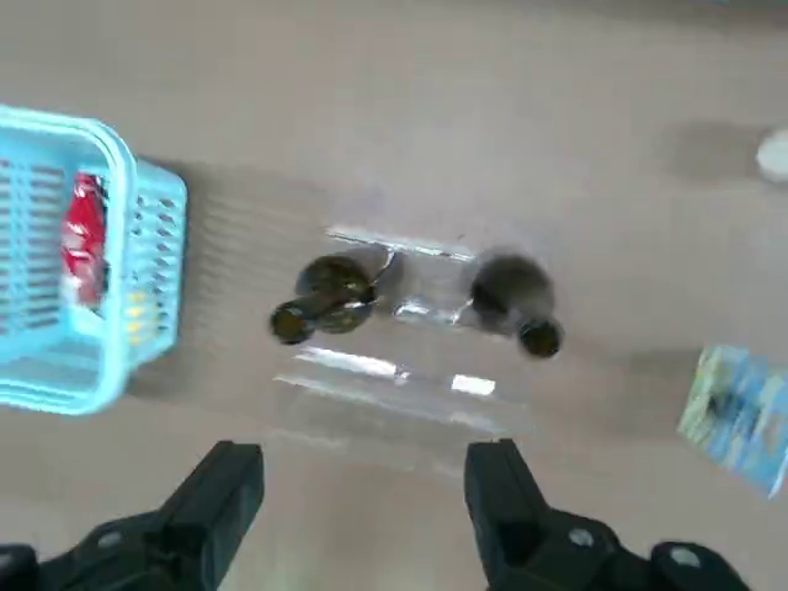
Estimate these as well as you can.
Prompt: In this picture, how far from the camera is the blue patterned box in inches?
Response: 21.4

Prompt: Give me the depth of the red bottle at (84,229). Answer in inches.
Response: 25.2

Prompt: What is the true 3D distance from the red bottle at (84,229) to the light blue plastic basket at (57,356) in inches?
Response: 6.8

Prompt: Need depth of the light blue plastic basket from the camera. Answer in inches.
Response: 24.8

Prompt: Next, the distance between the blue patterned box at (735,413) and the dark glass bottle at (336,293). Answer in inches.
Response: 19.1

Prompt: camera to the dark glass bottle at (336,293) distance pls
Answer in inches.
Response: 15.1

